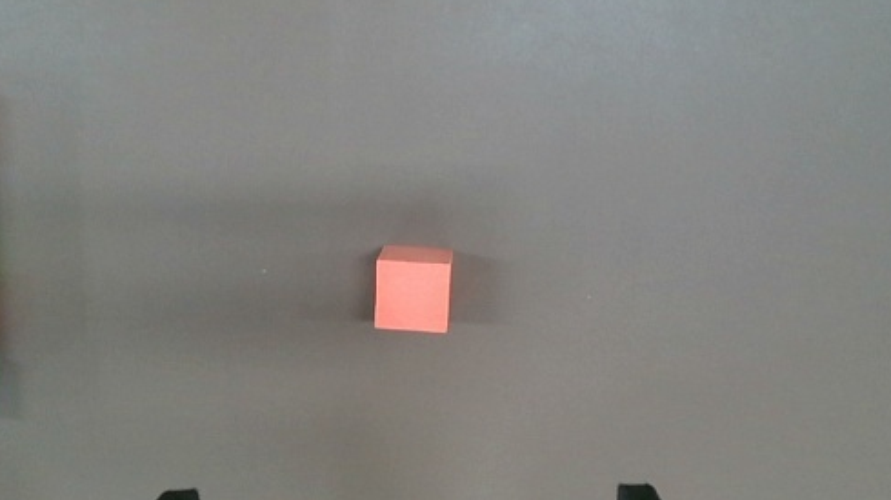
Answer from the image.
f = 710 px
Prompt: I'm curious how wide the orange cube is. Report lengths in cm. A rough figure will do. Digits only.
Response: 7

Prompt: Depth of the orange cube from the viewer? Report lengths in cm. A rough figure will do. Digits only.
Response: 59

